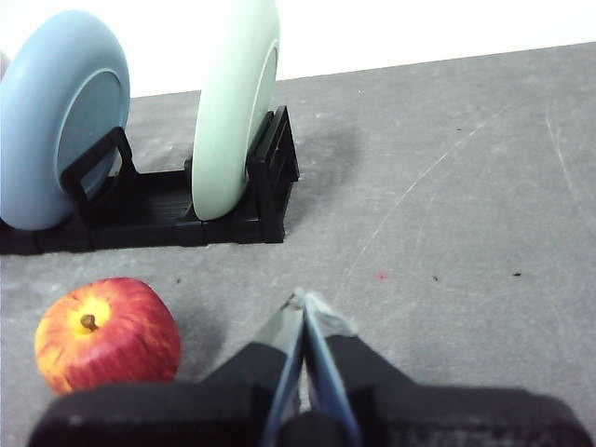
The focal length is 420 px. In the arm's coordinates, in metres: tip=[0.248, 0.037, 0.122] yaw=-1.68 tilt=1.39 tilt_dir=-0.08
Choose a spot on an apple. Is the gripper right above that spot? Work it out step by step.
Apple: pixel (106, 335)
Where the gripper would land: below the image
Gap right in the image ≈ -0.108 m
Gap up in the image ≈ 0.052 m
Image right, in the arm's axes = (cos(yaw), sin(yaw)) = (cos(-1.68), sin(-1.68)) = (-0.109, -0.994)
Image up, in the arm's axes = (-sin(yaw), cos(yaw)) = (0.994, -0.109)
Move = gap right × image right + gap up × image up = -0.108 × (-0.109, -0.994) + 0.052 × (0.994, -0.109) = (0.063, 0.102) m
Goal = tip + move = (0.248, 0.037) + (0.063, 0.102) = (0.311, 0.139) m
Length of the move = √(0.063² + 0.102²) = 0.120 m
Lined up (within 0.02 m)? 0.120 ≥ 0.02, so no
